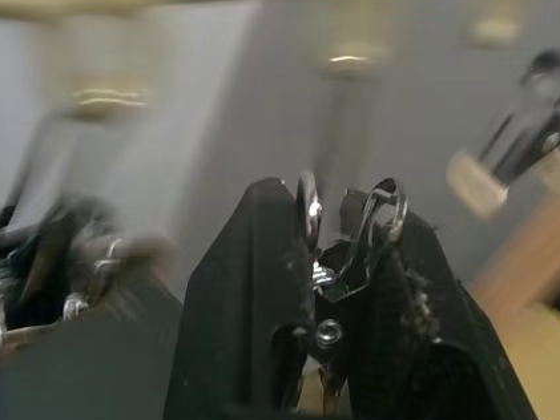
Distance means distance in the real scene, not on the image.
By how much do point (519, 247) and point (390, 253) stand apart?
48.1cm

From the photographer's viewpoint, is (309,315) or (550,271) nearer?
(309,315)

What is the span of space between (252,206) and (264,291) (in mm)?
18

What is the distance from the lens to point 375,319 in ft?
0.249

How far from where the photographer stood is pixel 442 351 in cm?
6.6

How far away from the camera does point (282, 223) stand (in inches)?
3.09

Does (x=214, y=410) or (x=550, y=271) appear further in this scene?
(x=550, y=271)

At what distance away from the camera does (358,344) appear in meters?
0.080

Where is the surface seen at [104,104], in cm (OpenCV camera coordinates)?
(-3.3, -2.0, 9.8)

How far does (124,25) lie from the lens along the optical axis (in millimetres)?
93

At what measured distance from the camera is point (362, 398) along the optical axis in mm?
76

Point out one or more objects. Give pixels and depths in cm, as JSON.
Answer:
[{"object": "metal clip", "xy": [323, 277], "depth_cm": 8.0}]

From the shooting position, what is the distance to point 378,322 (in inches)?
2.97

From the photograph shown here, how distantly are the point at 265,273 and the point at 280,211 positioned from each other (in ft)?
0.043

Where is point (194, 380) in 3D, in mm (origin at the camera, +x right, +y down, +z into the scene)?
(-10, 20, 62)

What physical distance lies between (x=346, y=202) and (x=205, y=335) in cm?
3.2

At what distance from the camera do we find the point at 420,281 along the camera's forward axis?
2.83 inches

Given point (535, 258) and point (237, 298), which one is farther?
point (535, 258)
